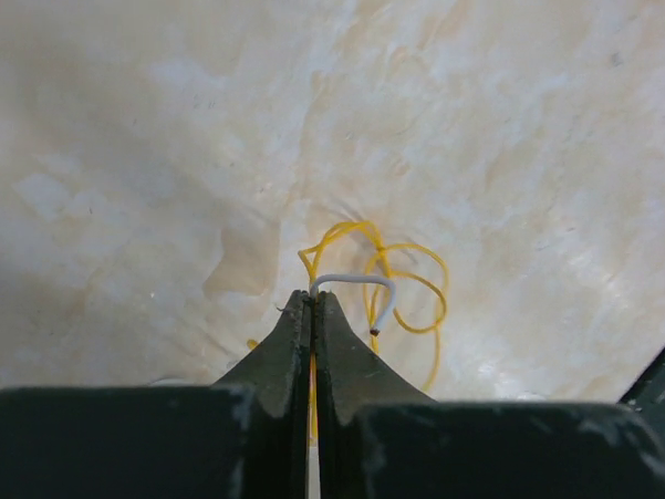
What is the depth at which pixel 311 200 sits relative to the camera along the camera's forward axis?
0.20m

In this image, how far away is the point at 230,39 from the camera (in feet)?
0.57

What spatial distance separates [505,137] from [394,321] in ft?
0.33

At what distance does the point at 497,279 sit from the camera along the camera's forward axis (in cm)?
24.5

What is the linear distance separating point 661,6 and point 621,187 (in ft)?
0.29

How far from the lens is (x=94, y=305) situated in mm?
184

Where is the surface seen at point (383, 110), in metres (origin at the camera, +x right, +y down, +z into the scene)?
(0.021, -0.058, 0.200)

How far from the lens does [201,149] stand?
7.14 inches

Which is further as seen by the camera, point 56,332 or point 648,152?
point 648,152

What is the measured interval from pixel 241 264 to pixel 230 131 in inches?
2.15

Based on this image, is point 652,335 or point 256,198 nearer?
point 256,198

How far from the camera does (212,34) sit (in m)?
0.17

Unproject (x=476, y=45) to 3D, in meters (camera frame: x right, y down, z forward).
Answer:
(0.062, -0.088, 0.206)

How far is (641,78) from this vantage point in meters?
0.24

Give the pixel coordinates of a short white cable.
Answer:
(352, 280)

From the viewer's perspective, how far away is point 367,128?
200 mm

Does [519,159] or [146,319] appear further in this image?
[519,159]

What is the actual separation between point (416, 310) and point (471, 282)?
1.26 inches
